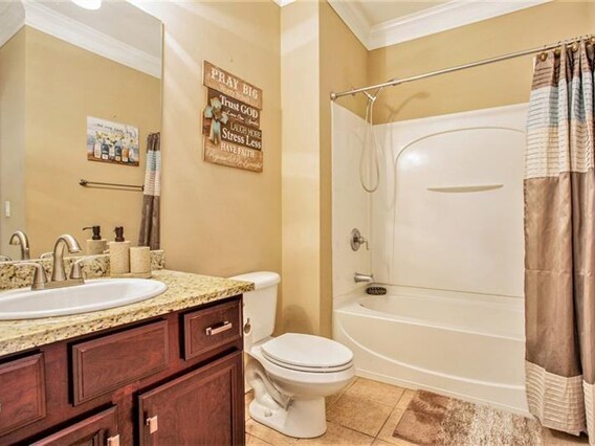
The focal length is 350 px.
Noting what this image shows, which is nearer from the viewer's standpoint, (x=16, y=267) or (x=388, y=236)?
(x=16, y=267)

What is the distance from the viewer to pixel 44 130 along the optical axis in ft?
3.91

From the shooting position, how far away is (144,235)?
152 cm

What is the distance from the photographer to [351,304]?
97.6 inches

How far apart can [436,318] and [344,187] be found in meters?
1.22

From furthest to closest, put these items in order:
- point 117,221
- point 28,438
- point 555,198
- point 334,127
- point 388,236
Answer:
1. point 388,236
2. point 334,127
3. point 555,198
4. point 117,221
5. point 28,438

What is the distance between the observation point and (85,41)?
4.34 ft

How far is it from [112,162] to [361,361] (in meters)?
1.88

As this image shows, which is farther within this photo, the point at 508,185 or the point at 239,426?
the point at 508,185

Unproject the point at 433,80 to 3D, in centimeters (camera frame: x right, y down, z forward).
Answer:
(107, -113, 274)

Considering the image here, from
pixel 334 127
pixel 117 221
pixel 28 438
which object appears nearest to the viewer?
pixel 28 438

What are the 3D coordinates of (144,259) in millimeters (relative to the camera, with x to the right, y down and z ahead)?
(-608, 143, 1361)

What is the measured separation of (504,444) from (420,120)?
86.2 inches

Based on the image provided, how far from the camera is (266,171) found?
2.24 metres

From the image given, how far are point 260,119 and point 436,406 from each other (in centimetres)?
197

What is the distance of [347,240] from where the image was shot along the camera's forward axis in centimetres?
255

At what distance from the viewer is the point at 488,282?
253 cm

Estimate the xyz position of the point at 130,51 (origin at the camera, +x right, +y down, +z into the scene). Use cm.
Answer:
(-72, -74, 149)

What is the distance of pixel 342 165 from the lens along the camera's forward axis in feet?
8.14

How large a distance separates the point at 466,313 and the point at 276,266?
4.74 feet

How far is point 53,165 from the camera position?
1224 mm

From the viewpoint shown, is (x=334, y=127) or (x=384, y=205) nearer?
(x=334, y=127)

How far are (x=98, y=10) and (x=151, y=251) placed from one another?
100 cm
